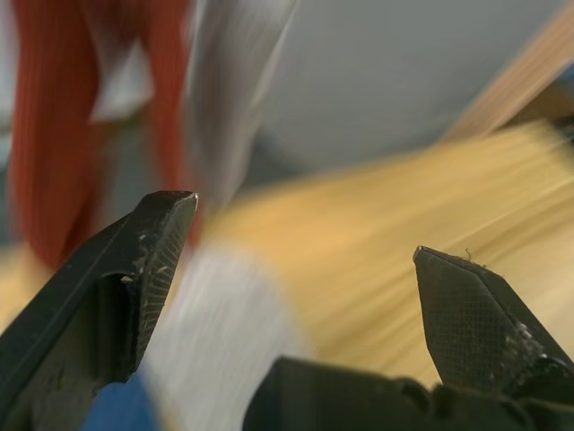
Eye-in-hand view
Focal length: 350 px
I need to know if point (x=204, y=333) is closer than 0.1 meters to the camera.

no

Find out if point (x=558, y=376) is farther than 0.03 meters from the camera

yes

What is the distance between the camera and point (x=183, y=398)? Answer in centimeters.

20.1 centimeters.

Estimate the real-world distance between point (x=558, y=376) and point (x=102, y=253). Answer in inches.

Roughly 3.3 inches.

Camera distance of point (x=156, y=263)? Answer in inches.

Looks like 2.7 inches.

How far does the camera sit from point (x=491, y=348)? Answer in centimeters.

Around 6.9 centimeters.

